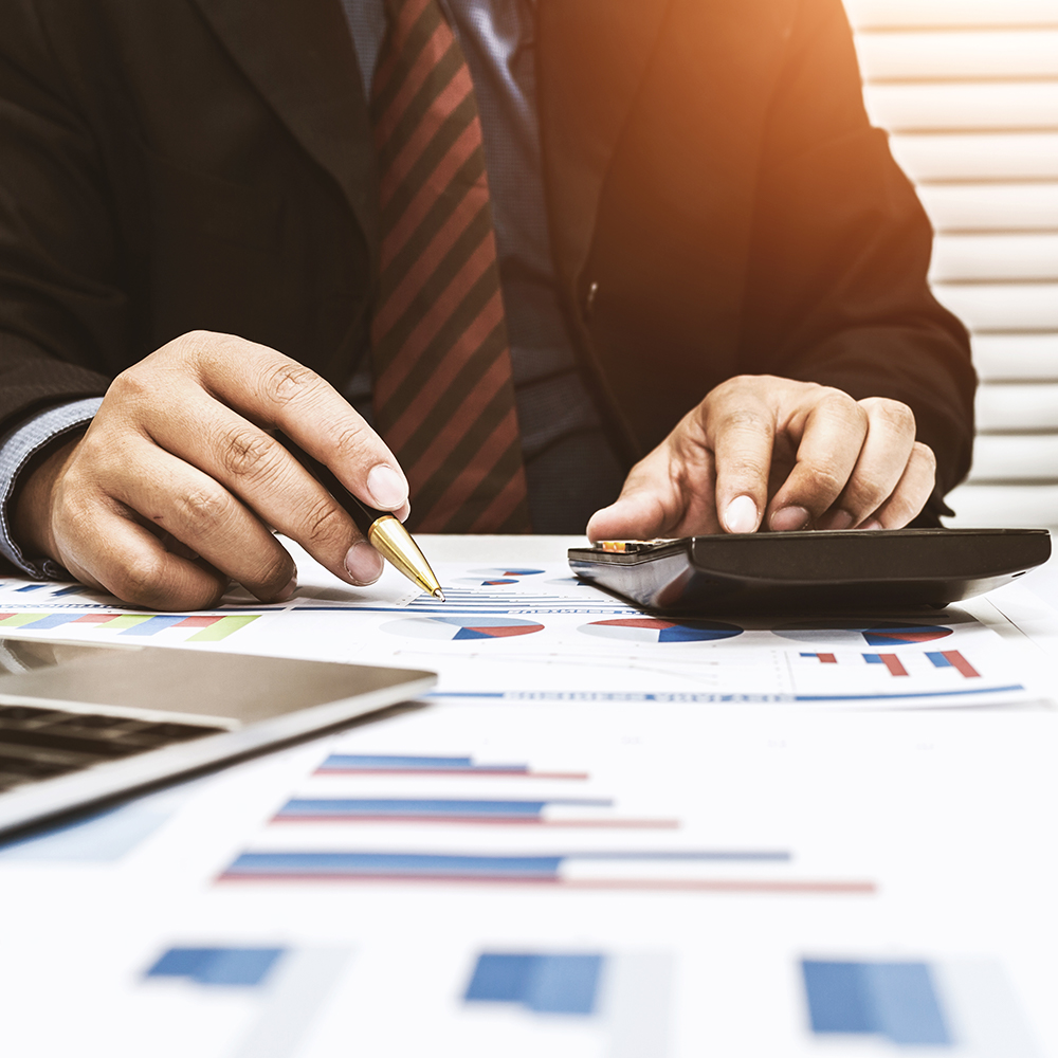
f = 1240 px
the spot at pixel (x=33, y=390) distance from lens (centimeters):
54
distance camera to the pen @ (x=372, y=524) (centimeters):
46
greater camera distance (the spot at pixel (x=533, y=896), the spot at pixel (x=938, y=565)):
spot at pixel (x=938, y=565)
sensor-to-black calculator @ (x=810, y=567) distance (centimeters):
39
